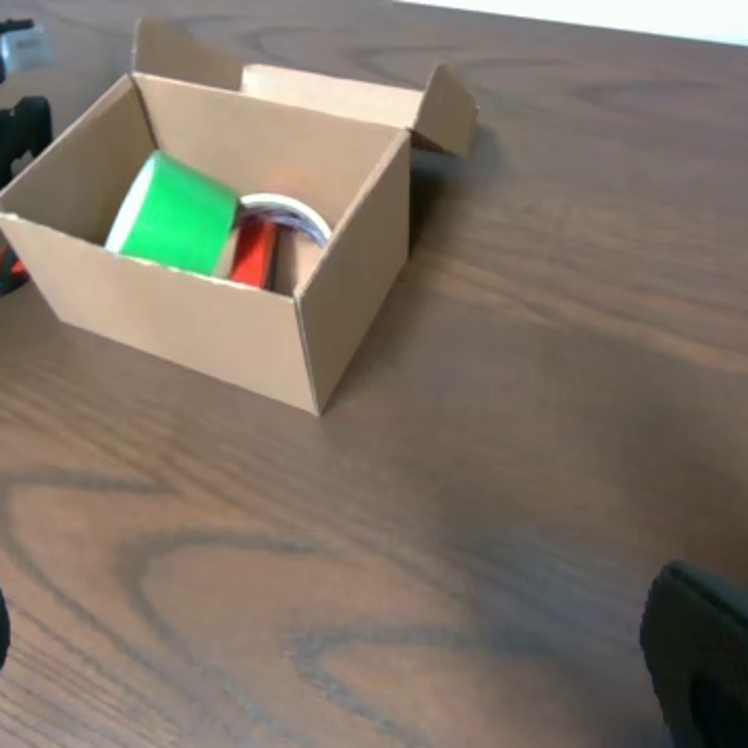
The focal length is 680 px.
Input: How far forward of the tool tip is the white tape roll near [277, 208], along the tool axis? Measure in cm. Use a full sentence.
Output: Looking down the gripper's axis, the fingertips are behind the white tape roll near [277, 208] by 34 centimeters.
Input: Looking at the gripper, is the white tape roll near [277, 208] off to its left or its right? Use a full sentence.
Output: Relative to the gripper, the white tape roll near [277, 208] is on the left.
